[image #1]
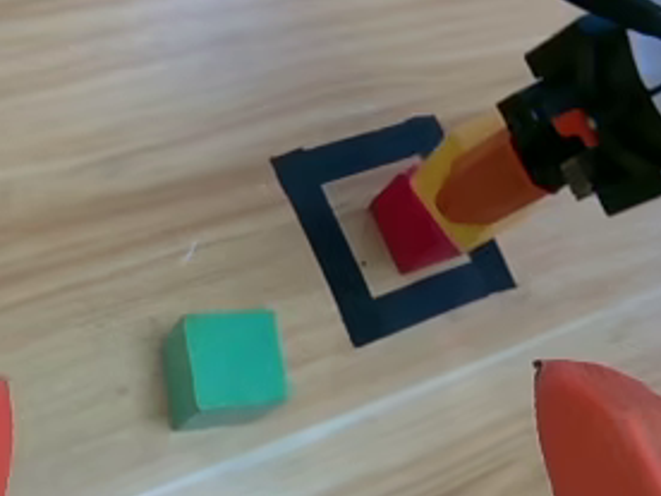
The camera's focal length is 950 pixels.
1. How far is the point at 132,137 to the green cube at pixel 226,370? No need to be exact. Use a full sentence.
The 3D distance between the point at 132,137 and the green cube at pixel 226,370 comes to 13 centimetres.
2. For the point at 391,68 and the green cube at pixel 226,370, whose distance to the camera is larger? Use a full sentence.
As for the point at 391,68 and the green cube at pixel 226,370, the farther away is the point at 391,68.
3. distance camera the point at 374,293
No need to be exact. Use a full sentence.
The camera sees the point at 374,293 at a depth of 47 centimetres.
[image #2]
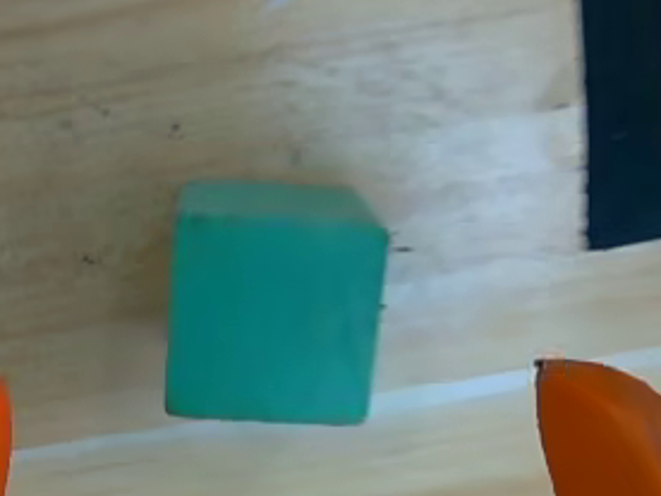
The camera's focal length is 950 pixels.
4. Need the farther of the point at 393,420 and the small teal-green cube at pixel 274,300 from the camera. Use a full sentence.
For the point at 393,420 versus the small teal-green cube at pixel 274,300, the deeper object is the point at 393,420.
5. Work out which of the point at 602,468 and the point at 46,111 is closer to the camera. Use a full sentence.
Weighing the point at 602,468 against the point at 46,111 for camera distance, the nearer is the point at 602,468.
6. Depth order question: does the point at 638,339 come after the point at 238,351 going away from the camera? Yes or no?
Yes.
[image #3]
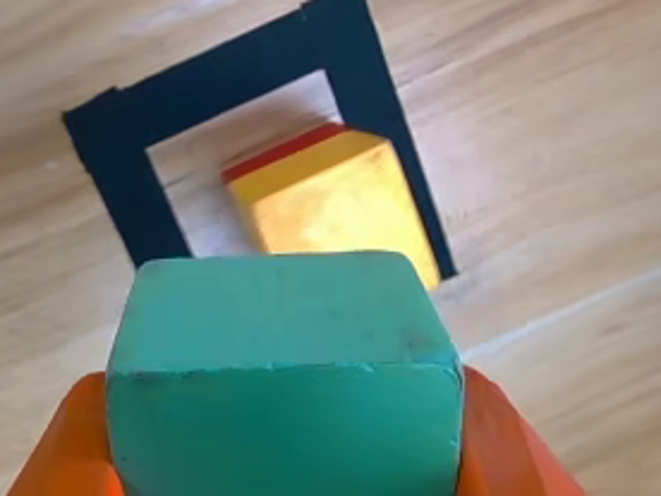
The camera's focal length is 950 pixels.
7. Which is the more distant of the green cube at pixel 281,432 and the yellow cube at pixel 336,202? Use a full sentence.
Between the yellow cube at pixel 336,202 and the green cube at pixel 281,432, the one that lies farther from the camera is the yellow cube.
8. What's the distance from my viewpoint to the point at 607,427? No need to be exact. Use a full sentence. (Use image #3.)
From the lens, the point at 607,427 is about 36 centimetres away.
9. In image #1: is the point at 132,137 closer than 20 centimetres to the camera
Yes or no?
No.
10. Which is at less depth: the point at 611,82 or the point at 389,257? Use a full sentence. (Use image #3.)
For the point at 611,82 versus the point at 389,257, closer to the camera is the point at 389,257.
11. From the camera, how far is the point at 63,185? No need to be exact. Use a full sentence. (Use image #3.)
The point at 63,185 has a depth from the camera of 30 centimetres.
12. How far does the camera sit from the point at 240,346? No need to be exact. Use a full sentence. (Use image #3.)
Relative to the camera, the point at 240,346 sits at a depth of 11 centimetres.
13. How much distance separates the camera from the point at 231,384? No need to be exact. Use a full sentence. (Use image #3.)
Along the camera's viewing axis, the point at 231,384 is 11 centimetres out.
